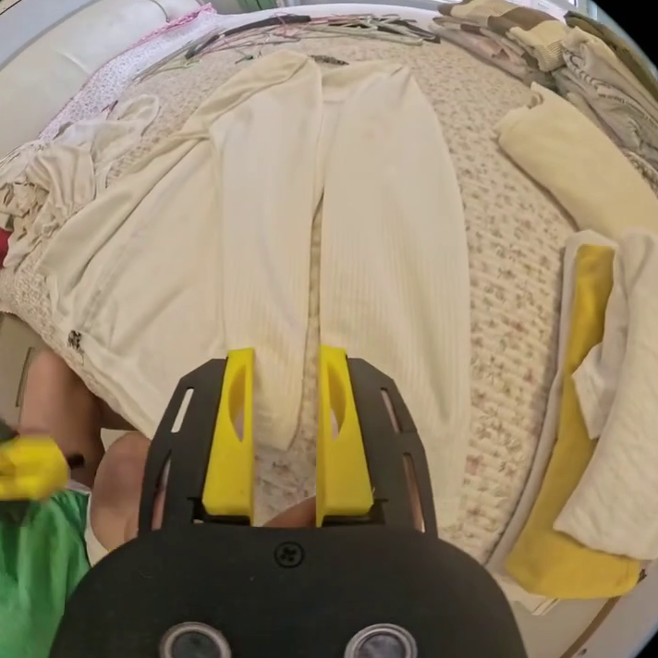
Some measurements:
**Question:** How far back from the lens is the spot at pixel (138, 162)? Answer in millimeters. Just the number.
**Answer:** 370

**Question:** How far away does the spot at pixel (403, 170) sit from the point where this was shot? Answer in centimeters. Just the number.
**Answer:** 27.4

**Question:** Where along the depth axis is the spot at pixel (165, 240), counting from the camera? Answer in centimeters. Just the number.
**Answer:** 28.5

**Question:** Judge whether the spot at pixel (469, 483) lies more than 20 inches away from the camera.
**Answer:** nope

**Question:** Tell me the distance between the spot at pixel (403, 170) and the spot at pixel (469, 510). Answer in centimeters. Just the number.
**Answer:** 35.0

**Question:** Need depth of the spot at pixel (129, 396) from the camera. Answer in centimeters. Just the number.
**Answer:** 22.4

